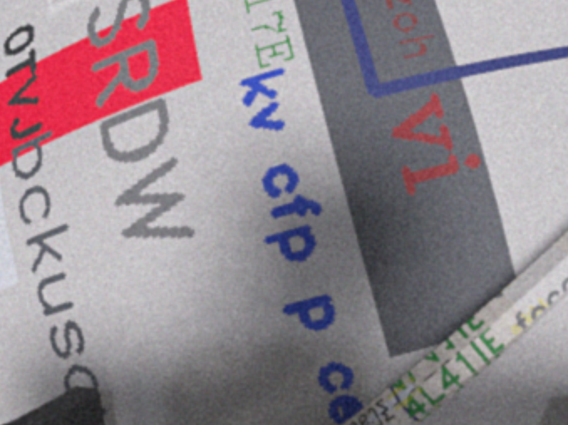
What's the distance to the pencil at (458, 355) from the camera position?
91 mm
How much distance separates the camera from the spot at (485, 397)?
99 mm
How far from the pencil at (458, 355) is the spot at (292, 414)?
41 mm
